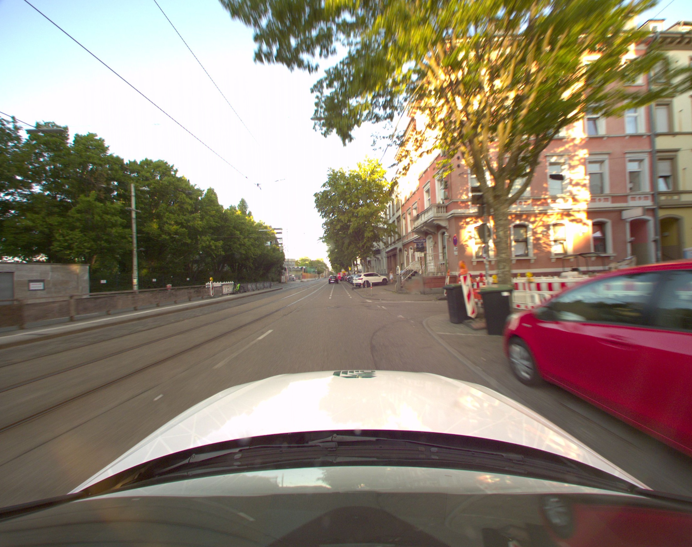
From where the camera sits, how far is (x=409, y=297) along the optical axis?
49.8 ft

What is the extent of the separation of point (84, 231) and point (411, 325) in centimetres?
2789

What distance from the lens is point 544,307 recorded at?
9.12 feet

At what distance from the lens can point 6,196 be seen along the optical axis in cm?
2139

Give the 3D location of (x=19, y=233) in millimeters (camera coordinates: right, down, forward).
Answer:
(-27442, -3186, 21476)

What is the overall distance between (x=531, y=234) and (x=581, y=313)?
1682 centimetres

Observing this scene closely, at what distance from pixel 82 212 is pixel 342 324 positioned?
28056 millimetres

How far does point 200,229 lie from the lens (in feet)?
91.3

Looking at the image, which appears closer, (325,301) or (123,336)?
(123,336)

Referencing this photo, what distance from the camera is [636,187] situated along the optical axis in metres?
17.2

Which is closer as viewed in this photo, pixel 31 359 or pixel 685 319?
pixel 685 319

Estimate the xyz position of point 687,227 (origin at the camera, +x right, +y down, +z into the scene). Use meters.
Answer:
(21.54, -2.83, 16.56)

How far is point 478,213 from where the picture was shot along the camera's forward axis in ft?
25.3

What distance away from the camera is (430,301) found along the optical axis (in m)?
12.8

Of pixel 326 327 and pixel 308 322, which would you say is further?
pixel 308 322

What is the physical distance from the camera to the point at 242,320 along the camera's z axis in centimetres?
926

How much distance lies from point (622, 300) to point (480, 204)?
20.2 feet

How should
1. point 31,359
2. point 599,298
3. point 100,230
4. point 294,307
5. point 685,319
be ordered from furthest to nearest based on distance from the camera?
point 100,230, point 294,307, point 31,359, point 599,298, point 685,319

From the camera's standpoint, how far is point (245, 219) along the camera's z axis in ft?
139

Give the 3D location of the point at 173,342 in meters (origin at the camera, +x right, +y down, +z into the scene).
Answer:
(-4.31, 1.69, 6.28)

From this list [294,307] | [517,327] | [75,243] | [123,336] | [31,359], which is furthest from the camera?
[75,243]

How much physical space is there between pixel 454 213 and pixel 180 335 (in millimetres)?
15357

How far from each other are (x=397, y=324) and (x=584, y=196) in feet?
57.0
